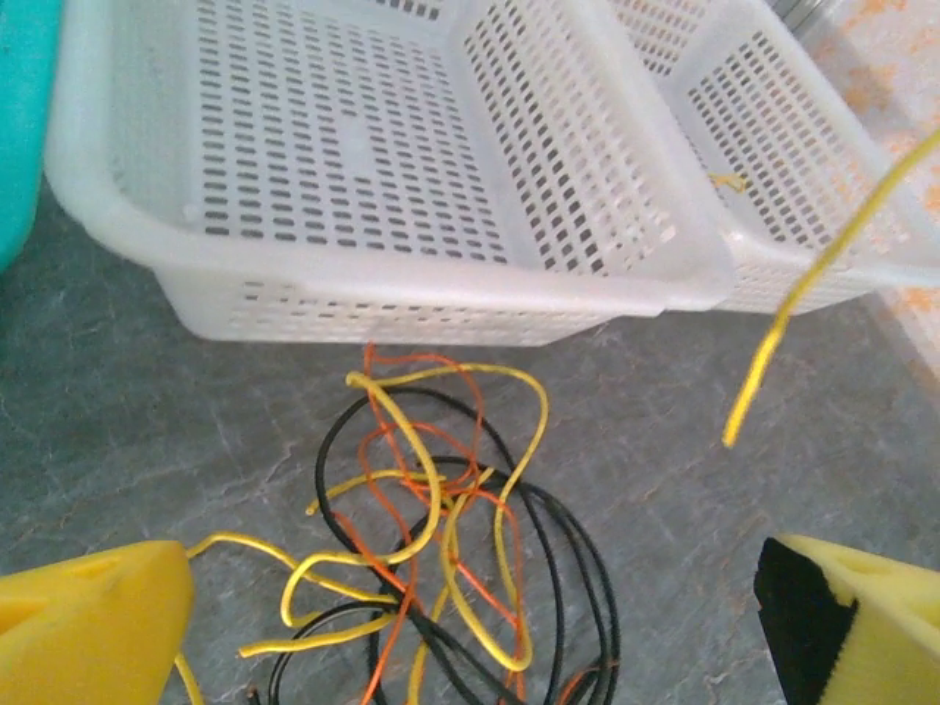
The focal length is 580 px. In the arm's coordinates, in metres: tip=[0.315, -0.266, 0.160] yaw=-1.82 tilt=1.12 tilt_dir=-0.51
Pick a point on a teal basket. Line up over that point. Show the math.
Teal basket: at (24, 40)
Where the gripper would land: (285, 661)
Error right in the image: about -0.113 m
Error up in the image: about 0.127 m
Image right, in the arm's axes = (cos(yaw), sin(yaw)) = (cos(-1.82), sin(-1.82)) = (-0.247, -0.969)
Image up, in the arm's axes = (-sin(yaw), cos(yaw)) = (0.969, -0.247)
Move = error right * image right + error up * image up = -0.113 * (-0.247, -0.969) + 0.127 * (0.969, -0.247) = (0.151, 0.078) m
New position = tip + move = (0.315, -0.266) + (0.151, 0.078) = (0.466, -0.188) m
Length of the move = sqrt(0.151^2 + 0.078^2) = 0.170 m
Lined up already (within 0.02 m)? 0.170 >= 0.02, so no
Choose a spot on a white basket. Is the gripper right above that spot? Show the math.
White basket: at (325, 169)
Where the gripper would land: (285, 661)
Error right in the image: about -0.022 m, after correcting for the viewing angle (in raw pixels, the point is right of the landing spot)
Error up in the image: about 0.242 m
Image right, in the arm's axes = (cos(yaw), sin(yaw)) = (cos(-1.82), sin(-1.82)) = (-0.247, -0.969)
Image up, in the arm's axes = (-sin(yaw), cos(yaw)) = (0.969, -0.247)
Move = error right * image right + error up * image up = -0.022 * (-0.247, -0.969) + 0.242 * (0.969, -0.247) = (0.240, -0.038) m
New position = tip + move = (0.315, -0.266) + (0.240, -0.038) = (0.555, -0.304) m
Length of the move = sqrt(0.240^2 + (-0.038)^2) = 0.243 m
Lined up (within 0.02 m)? 0.243 >= 0.02, so no
